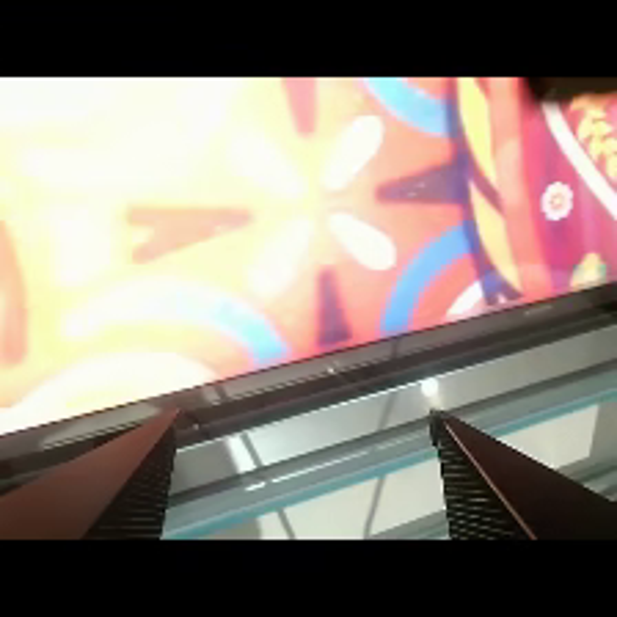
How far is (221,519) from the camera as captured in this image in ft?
1.226

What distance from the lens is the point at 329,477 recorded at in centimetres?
39.2

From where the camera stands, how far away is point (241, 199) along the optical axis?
0.332 m

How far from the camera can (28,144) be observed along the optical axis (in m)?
0.295

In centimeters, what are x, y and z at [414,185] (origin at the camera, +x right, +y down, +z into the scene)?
(6.9, -7.3, 36.1)

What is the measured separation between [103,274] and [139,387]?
6.1cm

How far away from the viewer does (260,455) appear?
0.375 metres

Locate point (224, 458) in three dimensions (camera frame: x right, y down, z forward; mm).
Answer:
(-35, 77, 367)

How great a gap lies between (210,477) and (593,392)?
10.41 inches

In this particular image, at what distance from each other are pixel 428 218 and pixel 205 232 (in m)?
0.126

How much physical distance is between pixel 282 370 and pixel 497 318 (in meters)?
0.140

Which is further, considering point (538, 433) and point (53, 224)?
point (538, 433)

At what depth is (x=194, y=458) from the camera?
0.361m

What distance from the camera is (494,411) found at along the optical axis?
0.420 meters

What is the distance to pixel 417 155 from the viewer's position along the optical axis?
0.357 metres

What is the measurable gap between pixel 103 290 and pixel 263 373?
98 mm

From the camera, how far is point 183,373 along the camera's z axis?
343 millimetres

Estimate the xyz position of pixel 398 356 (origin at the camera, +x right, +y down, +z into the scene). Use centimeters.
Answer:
(6.5, 2.2, 38.9)

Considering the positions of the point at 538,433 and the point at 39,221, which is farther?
the point at 538,433

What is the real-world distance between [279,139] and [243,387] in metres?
0.133
